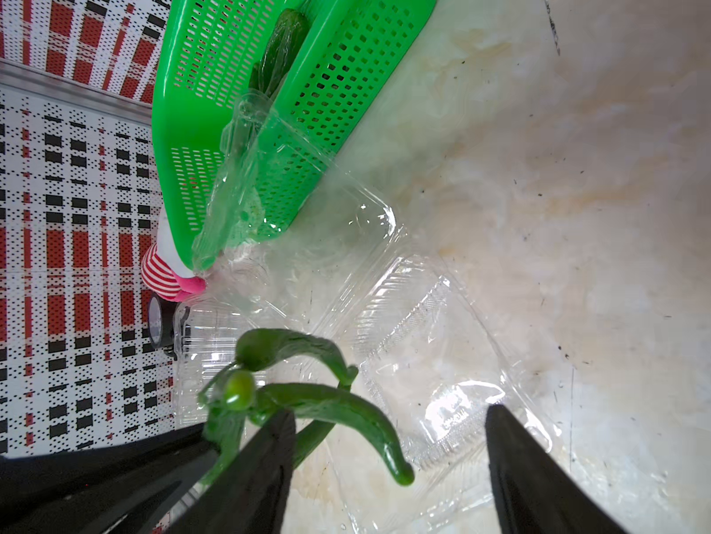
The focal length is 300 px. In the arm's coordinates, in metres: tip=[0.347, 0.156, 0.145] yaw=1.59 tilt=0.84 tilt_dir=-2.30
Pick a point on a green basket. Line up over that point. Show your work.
Green basket: at (361, 36)
Spot straight below the gripper: (515, 356)
Offset right in the picture ≈ -0.076 m
Offset up in the picture ≈ 0.205 m
Picture right, in the arm's axes = (cos(yaw), sin(yaw)) = (cos(1.59), sin(1.59)) = (-0.019, 1.000)
Picture up, in the arm's axes = (-sin(yaw), cos(yaw)) = (-1.000, -0.019)
Move = offset right × picture right + offset up × picture up = -0.076 × (-0.019, 1.000) + 0.205 × (-1.000, -0.019) = (-0.204, -0.080) m
Target = tip + move = (0.347, 0.156) + (-0.204, -0.080) = (0.143, 0.076) m
Distance to move = √((-0.204)² + (-0.080)²) = 0.219 m
Already lined up (within 0.02 m)? 0.219 ≥ 0.02, so no
